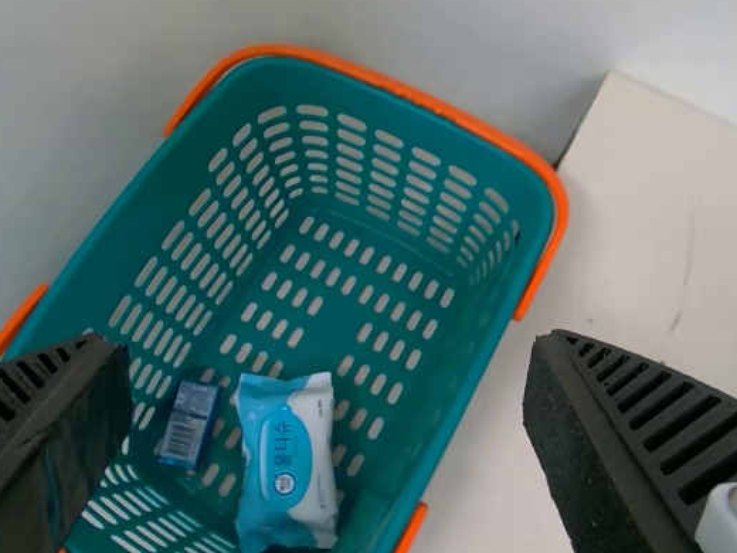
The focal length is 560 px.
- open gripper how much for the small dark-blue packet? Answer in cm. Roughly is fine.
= 4
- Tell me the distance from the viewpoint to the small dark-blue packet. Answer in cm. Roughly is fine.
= 49
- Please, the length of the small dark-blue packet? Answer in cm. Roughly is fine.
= 7
